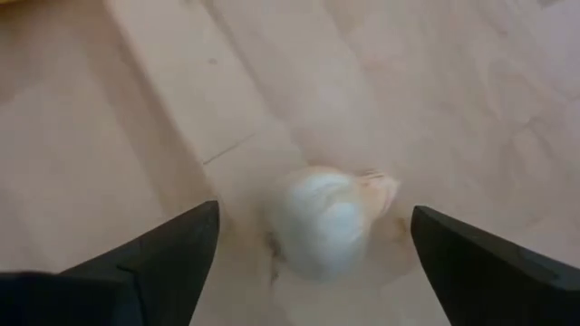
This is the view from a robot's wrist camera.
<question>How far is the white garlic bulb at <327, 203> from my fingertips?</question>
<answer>Around 9 millimetres.</answer>
